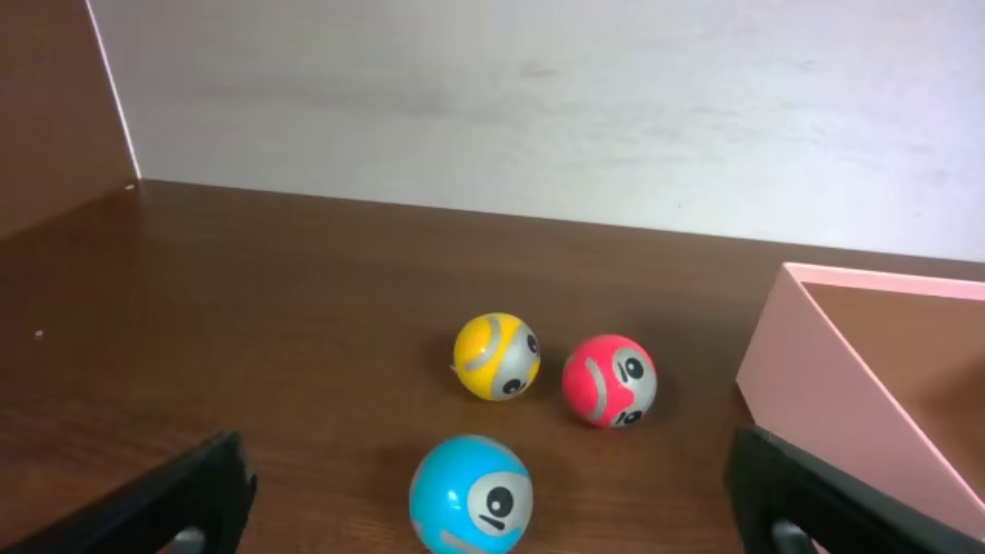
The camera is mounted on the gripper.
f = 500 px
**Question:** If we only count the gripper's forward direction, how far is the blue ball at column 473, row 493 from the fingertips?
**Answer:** 0.085 meters

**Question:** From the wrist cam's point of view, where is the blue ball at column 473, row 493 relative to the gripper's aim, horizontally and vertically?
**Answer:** left by 0.009 meters, down by 0.109 meters

